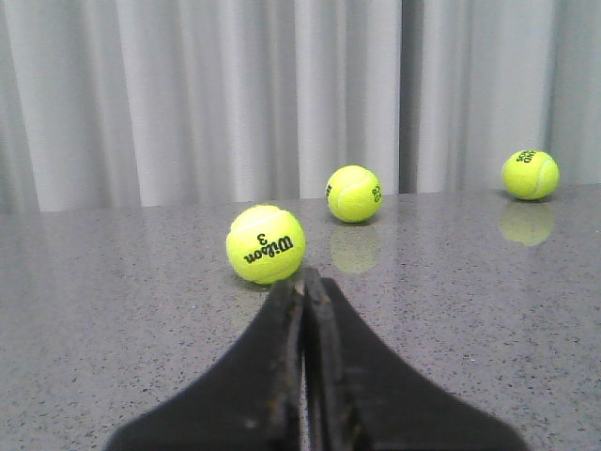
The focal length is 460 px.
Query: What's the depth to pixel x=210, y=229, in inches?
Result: around 22.1 in
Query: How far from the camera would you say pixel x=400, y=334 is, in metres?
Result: around 0.318 m
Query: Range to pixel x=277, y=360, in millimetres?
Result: around 78 mm
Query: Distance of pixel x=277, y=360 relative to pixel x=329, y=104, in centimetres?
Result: around 60.9 cm
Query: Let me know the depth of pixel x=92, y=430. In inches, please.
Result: around 9.6 in
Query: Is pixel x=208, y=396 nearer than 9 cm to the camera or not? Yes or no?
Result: yes
